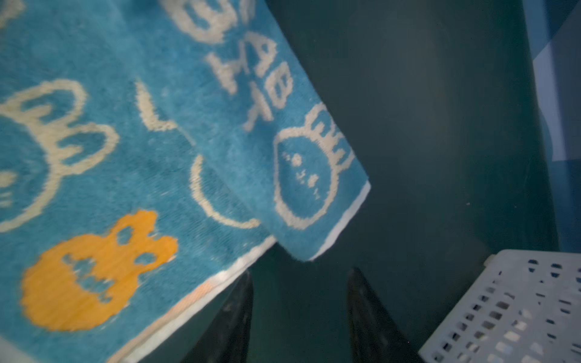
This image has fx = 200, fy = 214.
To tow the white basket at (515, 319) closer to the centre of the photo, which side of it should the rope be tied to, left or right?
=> Left.
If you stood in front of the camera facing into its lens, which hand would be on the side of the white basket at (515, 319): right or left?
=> Left.
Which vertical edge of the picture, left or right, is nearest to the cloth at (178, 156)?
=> Left.
